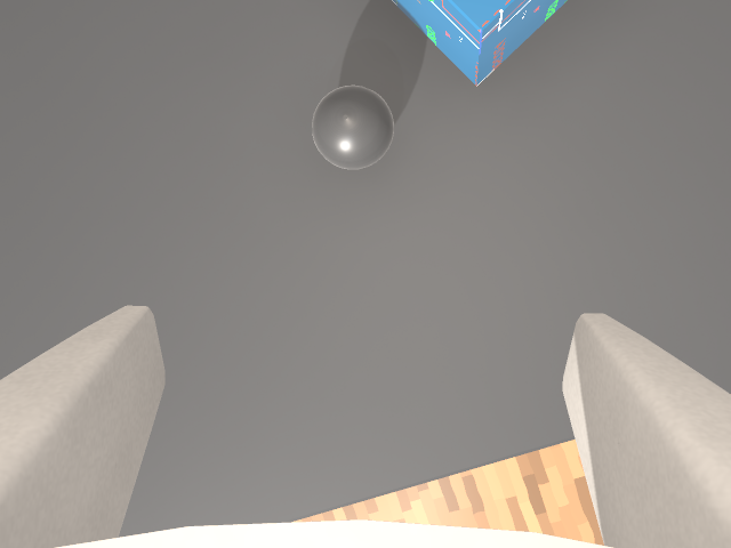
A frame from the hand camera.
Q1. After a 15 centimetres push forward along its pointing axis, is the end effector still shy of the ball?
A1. yes

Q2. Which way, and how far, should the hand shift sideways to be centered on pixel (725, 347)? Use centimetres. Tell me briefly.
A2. Around 16.8 centimetres to the right.

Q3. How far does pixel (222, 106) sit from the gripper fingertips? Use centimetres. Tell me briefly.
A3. 27.3 centimetres.

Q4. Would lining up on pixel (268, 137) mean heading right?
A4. no

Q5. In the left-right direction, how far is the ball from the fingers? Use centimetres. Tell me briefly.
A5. About 0.8 centimetres to the left, I think.

